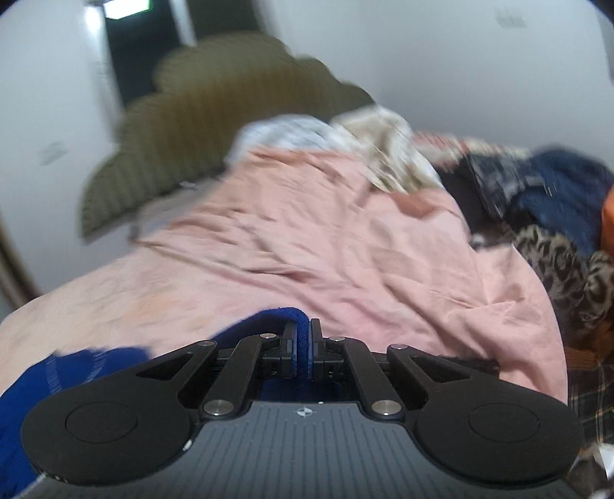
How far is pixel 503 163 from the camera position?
477 mm

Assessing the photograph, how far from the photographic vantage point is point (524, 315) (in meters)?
0.220

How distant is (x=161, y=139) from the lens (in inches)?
50.61

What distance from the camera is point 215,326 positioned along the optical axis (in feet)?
1.272

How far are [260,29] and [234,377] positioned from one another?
1877 millimetres

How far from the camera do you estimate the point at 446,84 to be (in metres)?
1.305

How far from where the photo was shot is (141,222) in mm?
1065

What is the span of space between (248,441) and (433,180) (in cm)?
62.3

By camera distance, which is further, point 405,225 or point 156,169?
point 156,169

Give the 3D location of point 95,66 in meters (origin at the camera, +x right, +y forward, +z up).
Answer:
(-1.128, 0.959, 1.029)

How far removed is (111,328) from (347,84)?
6.392ft

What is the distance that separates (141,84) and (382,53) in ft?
5.170

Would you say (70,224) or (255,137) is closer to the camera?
(255,137)

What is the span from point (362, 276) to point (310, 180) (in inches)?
12.53

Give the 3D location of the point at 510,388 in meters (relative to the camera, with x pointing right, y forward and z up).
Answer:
(0.054, 0.054, -0.034)

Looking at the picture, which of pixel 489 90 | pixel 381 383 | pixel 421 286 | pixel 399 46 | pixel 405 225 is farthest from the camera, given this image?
pixel 399 46

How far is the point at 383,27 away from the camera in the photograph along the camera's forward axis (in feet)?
4.624

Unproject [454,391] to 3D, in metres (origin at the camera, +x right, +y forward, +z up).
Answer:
(0.037, 0.058, -0.033)

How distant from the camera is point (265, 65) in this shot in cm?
139.1

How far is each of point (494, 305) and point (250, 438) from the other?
287mm

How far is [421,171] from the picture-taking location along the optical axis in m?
0.597

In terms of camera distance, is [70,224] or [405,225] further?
[70,224]

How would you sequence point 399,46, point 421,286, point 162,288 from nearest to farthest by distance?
point 421,286
point 162,288
point 399,46
